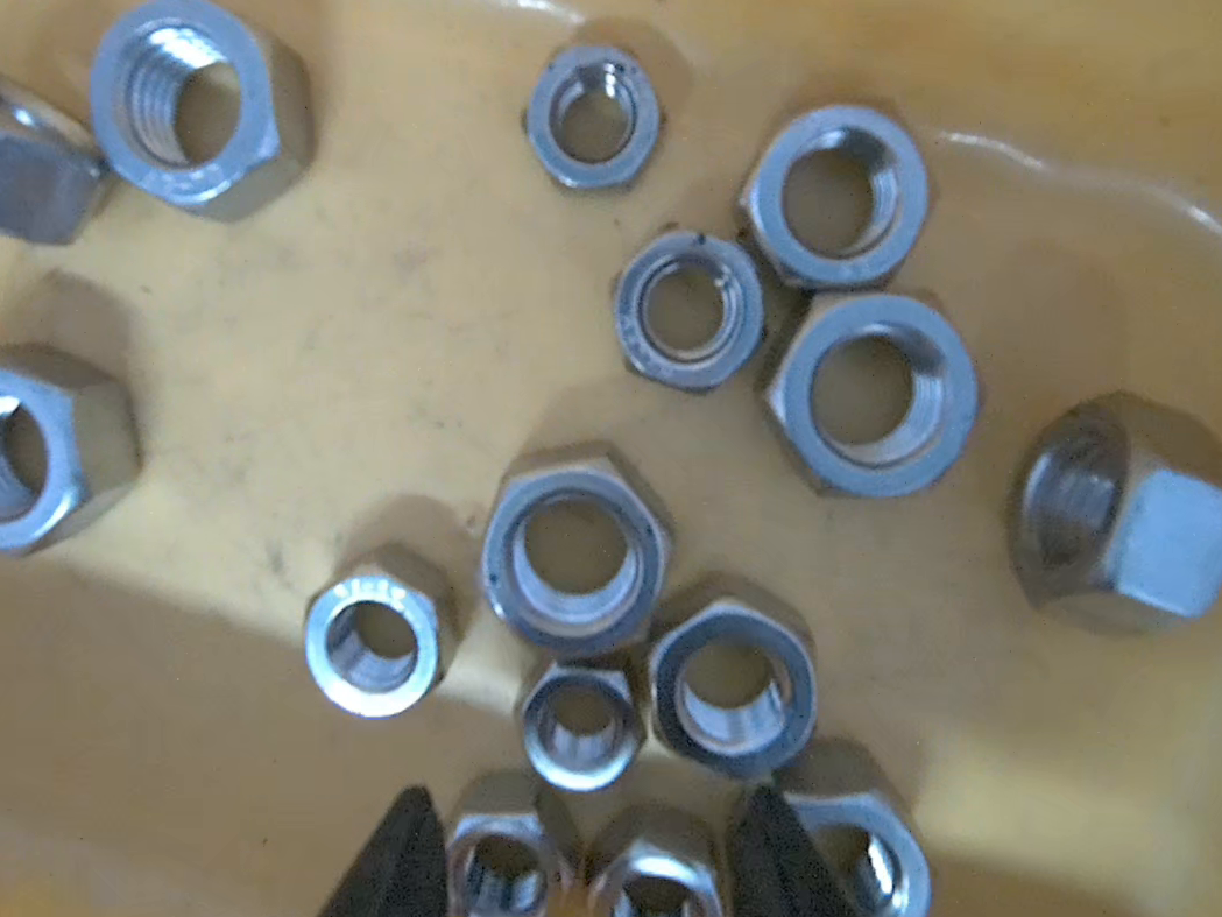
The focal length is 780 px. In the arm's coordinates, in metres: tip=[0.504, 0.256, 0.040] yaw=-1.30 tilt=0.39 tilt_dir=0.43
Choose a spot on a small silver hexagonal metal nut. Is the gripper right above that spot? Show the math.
Small silver hexagonal metal nut: pixel (587, 623)
Where the gripper would land: (590, 785)
Gap right in the picture: about 0.000 m
Gap up in the picture: about 0.022 m
Picture right, in the arm's axes = (cos(yaw), sin(yaw)) = (cos(-1.30), sin(-1.30)) = (0.267, -0.964)
Picture up, in the arm's axes = (-sin(yaw), cos(yaw)) = (0.964, 0.267)
Move = gap right * picture right + gap up * picture up = 0.000 * (0.267, -0.964) + 0.022 * (0.964, 0.267) = (0.021, 0.006) m
Goal = tip + move = (0.504, 0.256) + (0.021, 0.006) = (0.525, 0.262) m
Length of the move = sqrt(0.021^2 + 0.006^2) = 0.022 m
Lined up (within 0.02 m)? 0.022 >= 0.02, so no
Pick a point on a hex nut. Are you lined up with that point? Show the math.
Hex nut: pixel (27, 380)
Where the gripper would land: (590, 785)
Gap right in the picture: about -0.073 m
Gap up in the picture: about 0.051 m
Picture right, in the arm's axes = (cos(yaw), sin(yaw)) = (cos(-1.30), sin(-1.30)) = (0.267, -0.964)
Picture up, in the arm's axes = (-sin(yaw), cos(yaw)) = (0.964, 0.267)
Move = gap right * picture right + gap up * picture up = -0.073 * (0.267, -0.964) + 0.051 * (0.964, 0.267) = (0.030, 0.084) m
Goal = tip + move = (0.504, 0.256) + (0.030, 0.084) = (0.534, 0.340) m
Length of the move = sqrt(0.030^2 + 0.084^2) = 0.089 m
Lined up (within 0.02 m)? 0.089 >= 0.02, so no
